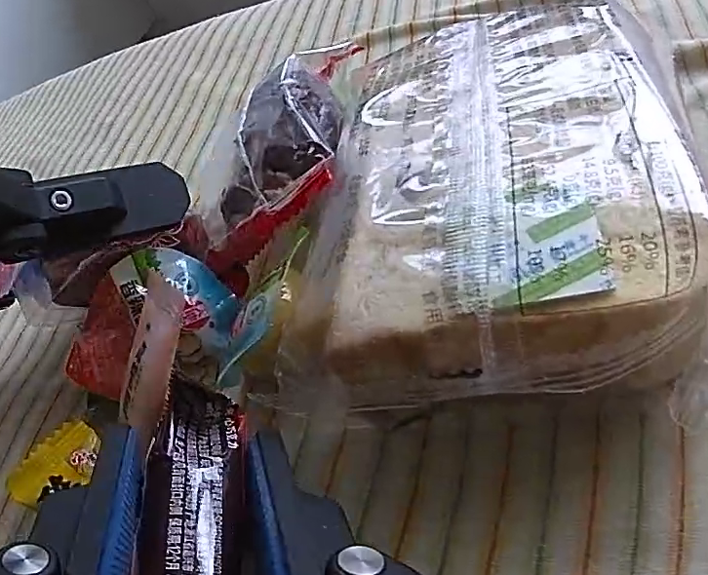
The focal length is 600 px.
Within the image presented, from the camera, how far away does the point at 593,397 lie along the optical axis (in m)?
0.118

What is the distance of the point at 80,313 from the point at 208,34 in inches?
8.01

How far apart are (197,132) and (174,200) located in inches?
3.83

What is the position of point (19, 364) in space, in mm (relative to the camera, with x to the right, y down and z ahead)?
(-113, 27, 181)

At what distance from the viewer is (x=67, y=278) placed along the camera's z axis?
14.6 centimetres

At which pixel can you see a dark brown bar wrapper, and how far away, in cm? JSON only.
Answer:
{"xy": [190, 537], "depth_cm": 9.6}

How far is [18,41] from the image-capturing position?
53.6cm

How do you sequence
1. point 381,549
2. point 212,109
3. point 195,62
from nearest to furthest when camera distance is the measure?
point 381,549 → point 212,109 → point 195,62

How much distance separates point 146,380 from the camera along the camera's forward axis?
117 mm

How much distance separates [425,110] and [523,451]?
0.078m

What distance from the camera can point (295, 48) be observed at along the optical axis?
0.843 ft

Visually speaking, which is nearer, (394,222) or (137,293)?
(394,222)

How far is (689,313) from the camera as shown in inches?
3.49

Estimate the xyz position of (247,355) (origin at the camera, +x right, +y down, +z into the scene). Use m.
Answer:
(-0.022, 0.014, 0.123)

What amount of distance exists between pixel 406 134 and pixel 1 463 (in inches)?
5.81

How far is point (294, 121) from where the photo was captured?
15.2 cm

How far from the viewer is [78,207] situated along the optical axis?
0.129 meters

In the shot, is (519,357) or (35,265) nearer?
(519,357)
